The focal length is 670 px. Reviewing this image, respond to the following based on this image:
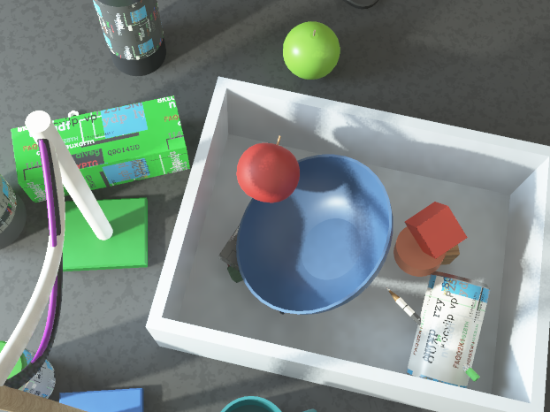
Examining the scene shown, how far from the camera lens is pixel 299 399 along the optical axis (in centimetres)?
76.8

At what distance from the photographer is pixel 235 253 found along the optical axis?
30.69 inches

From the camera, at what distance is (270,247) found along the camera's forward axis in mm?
782

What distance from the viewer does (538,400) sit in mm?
662

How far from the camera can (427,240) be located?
0.717 meters

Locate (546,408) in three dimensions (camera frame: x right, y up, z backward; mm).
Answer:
(312, -234, -777)

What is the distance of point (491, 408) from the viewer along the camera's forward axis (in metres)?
0.663

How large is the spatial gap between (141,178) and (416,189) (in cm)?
35.5

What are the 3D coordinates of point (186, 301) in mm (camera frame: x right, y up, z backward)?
(-107, -115, -798)

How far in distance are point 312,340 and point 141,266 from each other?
0.225 meters

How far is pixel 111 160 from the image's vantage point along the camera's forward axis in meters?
0.791

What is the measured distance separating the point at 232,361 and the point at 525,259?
1.151 feet

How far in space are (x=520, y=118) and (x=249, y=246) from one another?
1.388 feet

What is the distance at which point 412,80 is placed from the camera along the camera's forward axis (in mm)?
926

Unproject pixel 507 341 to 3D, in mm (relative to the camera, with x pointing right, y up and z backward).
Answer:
(263, -153, -760)

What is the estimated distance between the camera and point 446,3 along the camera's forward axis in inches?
38.38
